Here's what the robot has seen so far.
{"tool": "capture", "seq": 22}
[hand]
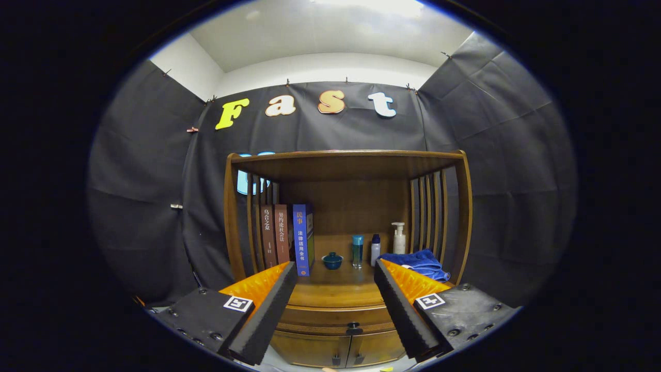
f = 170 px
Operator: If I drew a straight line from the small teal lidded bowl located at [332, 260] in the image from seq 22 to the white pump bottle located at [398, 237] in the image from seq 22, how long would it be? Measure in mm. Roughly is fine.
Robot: Approx. 270 millimetres
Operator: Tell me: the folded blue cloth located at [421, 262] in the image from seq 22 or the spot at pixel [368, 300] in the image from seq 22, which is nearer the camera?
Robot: The spot at pixel [368, 300] in the image from seq 22
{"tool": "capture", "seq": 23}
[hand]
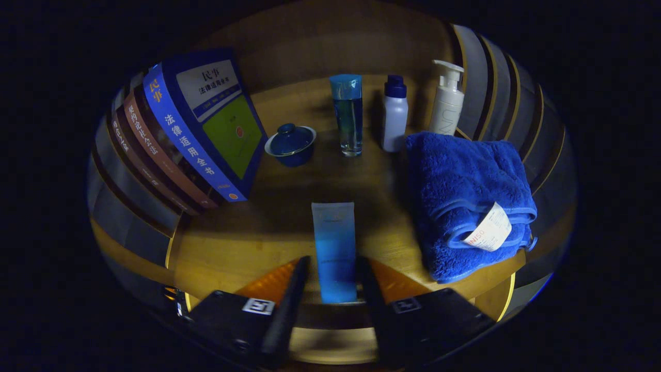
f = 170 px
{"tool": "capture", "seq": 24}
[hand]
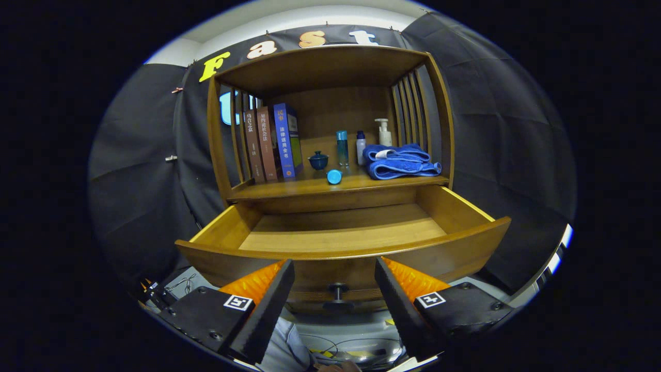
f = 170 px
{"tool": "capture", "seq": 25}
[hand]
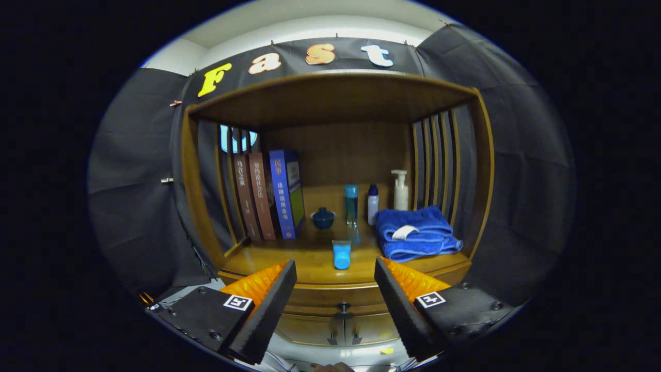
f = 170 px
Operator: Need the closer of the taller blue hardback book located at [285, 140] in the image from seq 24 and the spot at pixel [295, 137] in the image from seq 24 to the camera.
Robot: The taller blue hardback book located at [285, 140] in the image from seq 24
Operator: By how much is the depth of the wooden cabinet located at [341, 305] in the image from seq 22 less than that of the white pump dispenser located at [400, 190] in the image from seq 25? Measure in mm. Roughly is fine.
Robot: 193 millimetres
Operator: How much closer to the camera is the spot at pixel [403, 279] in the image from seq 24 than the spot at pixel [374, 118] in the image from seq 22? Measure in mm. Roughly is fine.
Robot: 835 millimetres
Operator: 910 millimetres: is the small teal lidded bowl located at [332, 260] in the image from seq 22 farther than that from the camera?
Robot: No
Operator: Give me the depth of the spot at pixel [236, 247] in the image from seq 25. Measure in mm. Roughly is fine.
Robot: Approx. 373 millimetres
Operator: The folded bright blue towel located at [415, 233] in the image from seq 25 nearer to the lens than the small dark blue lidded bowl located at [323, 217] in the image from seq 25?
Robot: Yes
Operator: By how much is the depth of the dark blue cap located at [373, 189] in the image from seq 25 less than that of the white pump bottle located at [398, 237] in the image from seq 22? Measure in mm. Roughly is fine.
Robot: 91 millimetres
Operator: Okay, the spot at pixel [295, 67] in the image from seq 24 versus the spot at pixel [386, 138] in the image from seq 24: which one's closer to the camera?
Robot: The spot at pixel [295, 67] in the image from seq 24
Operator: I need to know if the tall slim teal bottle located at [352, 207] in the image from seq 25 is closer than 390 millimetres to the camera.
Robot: No
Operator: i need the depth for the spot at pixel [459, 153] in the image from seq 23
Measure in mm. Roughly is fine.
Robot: Approx. 125 millimetres
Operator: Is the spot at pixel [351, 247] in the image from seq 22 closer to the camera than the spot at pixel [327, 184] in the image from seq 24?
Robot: No
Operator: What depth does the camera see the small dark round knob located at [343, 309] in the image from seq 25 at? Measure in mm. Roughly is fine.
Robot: Approx. 262 millimetres
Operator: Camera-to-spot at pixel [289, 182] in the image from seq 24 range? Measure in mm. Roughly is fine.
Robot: Approx. 427 millimetres
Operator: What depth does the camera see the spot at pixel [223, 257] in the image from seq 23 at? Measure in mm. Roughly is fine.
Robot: Approx. 169 millimetres
